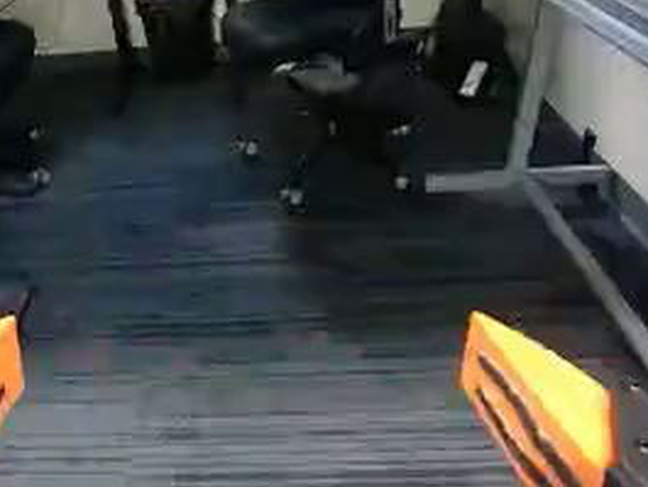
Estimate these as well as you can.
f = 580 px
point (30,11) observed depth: 267 centimetres
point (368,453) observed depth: 122 centimetres
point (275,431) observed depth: 125 centimetres
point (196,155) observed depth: 214 centimetres
